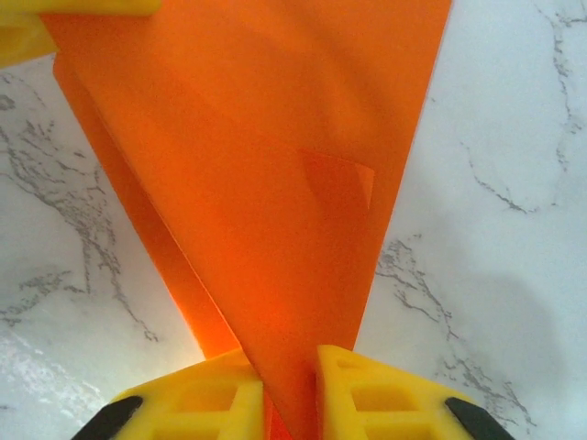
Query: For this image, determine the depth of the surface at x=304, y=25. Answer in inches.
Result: 3.9 in
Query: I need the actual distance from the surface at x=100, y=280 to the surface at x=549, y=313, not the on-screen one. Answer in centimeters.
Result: 12.6 cm
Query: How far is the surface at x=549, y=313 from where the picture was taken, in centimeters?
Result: 10.5 cm
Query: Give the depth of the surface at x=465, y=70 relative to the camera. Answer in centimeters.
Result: 10.8 cm
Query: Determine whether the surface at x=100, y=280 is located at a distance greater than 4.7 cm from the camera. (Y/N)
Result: Y
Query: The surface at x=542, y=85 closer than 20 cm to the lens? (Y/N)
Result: Y
